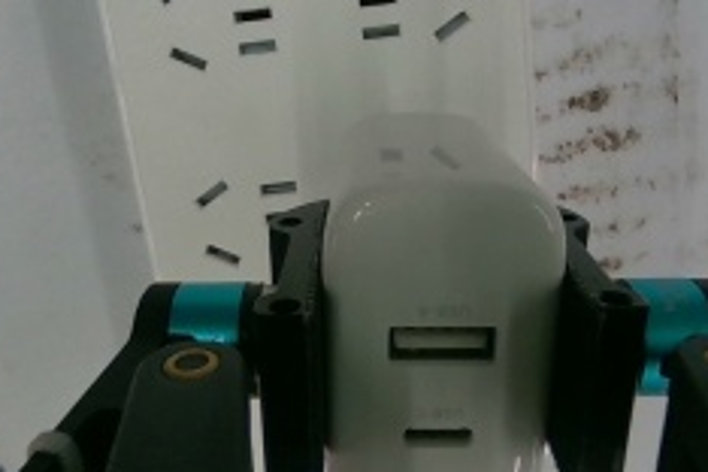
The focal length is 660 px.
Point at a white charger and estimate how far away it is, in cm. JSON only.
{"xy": [446, 225], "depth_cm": 8.2}
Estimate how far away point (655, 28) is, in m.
0.16
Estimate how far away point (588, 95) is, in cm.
16.4
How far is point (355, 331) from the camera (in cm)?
8.6
